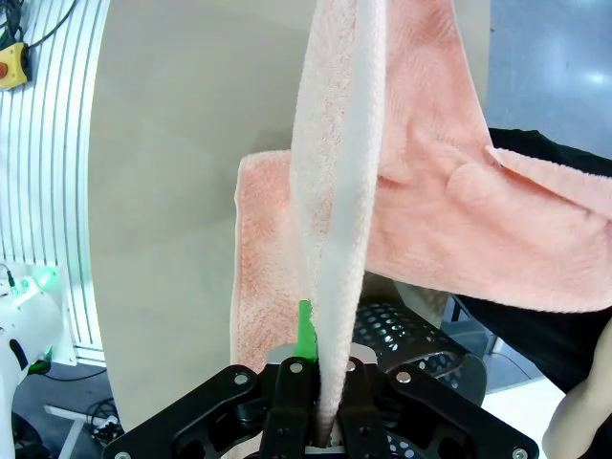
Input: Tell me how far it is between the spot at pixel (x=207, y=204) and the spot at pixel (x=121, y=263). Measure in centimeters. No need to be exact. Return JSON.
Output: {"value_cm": 16}
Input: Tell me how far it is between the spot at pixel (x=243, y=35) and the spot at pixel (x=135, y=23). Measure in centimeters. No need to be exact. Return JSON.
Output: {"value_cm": 16}
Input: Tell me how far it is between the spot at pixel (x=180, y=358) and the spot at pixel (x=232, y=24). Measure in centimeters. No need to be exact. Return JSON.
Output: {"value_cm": 52}
